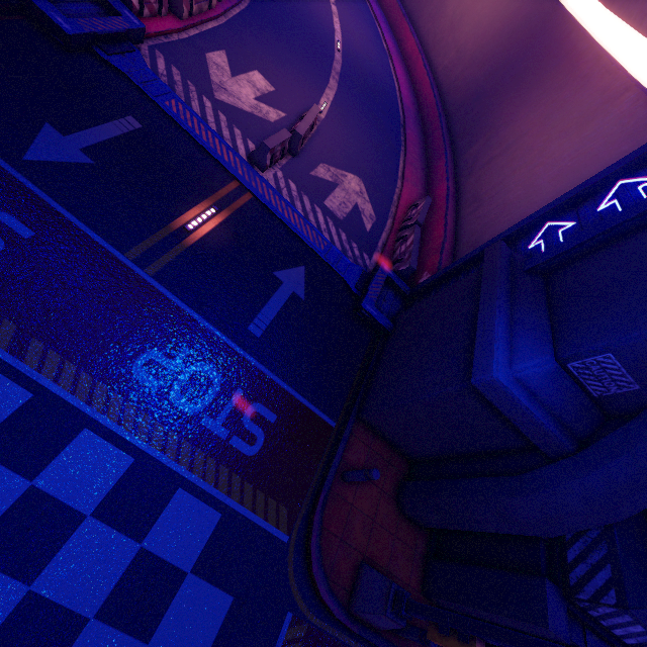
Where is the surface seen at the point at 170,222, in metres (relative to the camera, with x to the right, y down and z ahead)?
(-3.61, -2.37, 7.62)

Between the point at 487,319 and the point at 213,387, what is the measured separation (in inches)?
222

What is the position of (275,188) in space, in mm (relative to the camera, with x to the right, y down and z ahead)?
(-1526, -4289, 10281)

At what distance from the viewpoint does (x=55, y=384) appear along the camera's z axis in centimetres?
524

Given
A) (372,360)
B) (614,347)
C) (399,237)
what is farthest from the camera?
(399,237)

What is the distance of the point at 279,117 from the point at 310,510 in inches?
502

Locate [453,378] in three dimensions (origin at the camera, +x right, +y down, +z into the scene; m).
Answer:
(2.54, 1.08, 6.33)

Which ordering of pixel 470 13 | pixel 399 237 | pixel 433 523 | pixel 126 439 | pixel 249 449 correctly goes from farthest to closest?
pixel 470 13, pixel 399 237, pixel 433 523, pixel 249 449, pixel 126 439

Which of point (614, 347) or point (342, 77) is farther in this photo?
point (342, 77)

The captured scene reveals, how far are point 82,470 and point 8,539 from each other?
1.03 m

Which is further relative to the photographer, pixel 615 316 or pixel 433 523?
pixel 433 523

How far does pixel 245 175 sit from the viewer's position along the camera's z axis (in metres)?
9.61

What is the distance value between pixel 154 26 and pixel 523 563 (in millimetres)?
16818

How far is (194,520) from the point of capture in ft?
18.3

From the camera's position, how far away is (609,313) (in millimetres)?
5168

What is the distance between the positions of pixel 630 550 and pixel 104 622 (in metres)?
8.56

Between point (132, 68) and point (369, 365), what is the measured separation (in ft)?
34.1

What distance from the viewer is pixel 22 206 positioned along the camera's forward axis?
236 inches

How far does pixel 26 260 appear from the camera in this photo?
5695 millimetres

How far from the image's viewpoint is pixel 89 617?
446cm

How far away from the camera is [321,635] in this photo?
237 inches

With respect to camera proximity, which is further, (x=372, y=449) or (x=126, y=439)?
(x=372, y=449)

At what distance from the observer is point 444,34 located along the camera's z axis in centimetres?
2212
